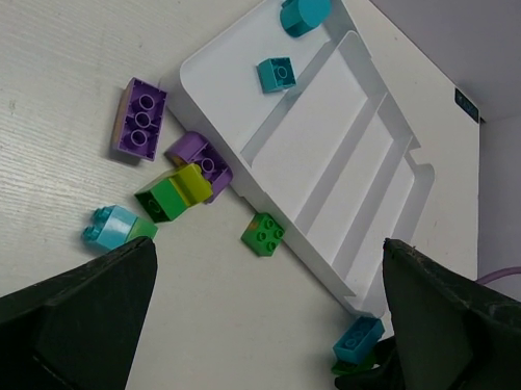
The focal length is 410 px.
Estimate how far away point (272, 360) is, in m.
0.43
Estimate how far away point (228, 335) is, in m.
0.39
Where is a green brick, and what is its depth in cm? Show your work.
Location: (263, 234)
Opposite edges: (253, 249), (274, 219)
Apparent span = sqrt((274 - 253)^2 + (249 - 219)^2) = 37 px
Actual span ≈ 3.7 cm
Distance = focal length * actual span / apparent span = 410 * 3.7 / 37 = 41.0 cm
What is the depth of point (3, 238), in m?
0.28
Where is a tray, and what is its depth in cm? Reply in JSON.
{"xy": [316, 153], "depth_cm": 49.7}
